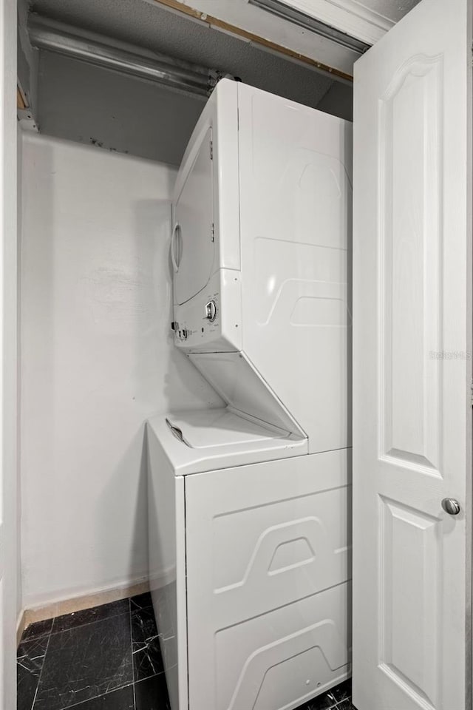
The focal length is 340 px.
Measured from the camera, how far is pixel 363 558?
1250 mm

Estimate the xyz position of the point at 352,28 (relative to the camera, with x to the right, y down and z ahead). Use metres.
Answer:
(0.40, -1.13, 1.18)

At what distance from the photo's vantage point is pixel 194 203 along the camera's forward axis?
55.8 inches

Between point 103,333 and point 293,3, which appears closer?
point 293,3

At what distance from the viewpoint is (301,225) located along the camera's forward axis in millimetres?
1268

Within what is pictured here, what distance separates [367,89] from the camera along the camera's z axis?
1.21 meters

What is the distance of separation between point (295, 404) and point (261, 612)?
0.72m

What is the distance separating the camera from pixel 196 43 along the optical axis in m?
1.75

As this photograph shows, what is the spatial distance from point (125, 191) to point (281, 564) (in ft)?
6.43

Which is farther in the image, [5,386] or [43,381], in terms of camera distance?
[43,381]

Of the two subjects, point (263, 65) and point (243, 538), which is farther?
point (263, 65)

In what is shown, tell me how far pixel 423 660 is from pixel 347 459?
0.62m

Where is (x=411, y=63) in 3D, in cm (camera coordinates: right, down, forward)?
(54, -89, 105)

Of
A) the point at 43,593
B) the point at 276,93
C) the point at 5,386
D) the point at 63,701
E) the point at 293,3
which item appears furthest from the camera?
the point at 276,93

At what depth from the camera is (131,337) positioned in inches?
75.9

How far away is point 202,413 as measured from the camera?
75.7 inches

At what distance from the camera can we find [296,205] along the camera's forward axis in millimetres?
1256

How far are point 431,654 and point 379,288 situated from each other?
3.70ft

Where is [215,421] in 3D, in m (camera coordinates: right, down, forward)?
(-0.10, 0.33, 1.68)

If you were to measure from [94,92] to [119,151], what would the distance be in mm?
331

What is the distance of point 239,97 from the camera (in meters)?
1.15

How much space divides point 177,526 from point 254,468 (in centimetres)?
31

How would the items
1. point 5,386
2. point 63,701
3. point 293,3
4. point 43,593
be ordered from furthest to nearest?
point 43,593 > point 63,701 > point 293,3 > point 5,386
